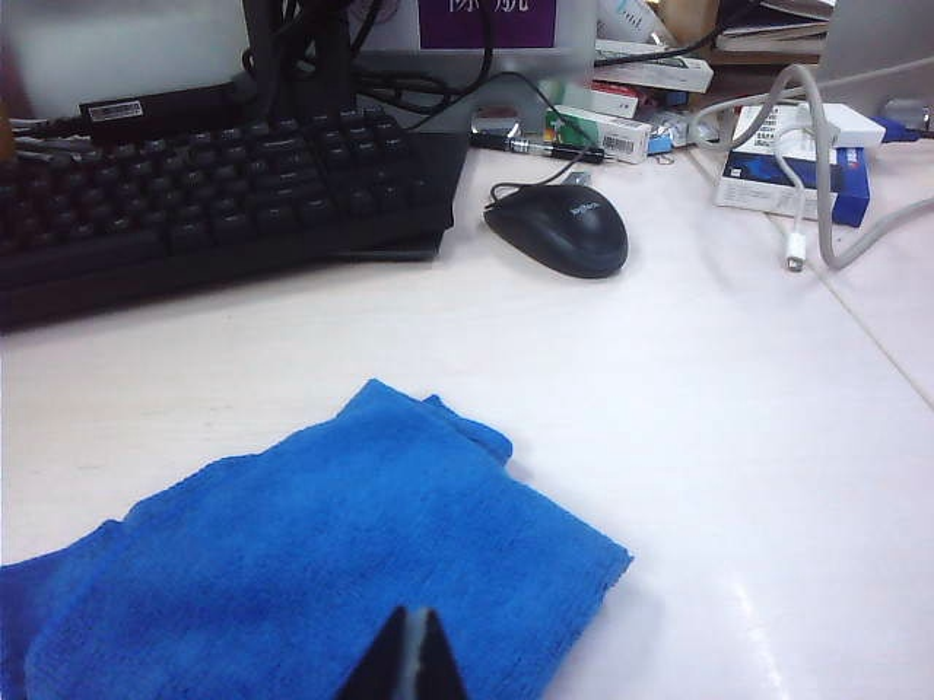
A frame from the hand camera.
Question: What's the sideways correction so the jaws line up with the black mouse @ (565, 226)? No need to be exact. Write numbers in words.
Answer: fifty-eight millimetres right

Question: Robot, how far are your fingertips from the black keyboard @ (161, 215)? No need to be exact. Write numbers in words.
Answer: three hundred fifty-eight millimetres

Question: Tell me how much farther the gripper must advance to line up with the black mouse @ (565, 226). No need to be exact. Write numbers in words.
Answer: three hundred twenty-five millimetres

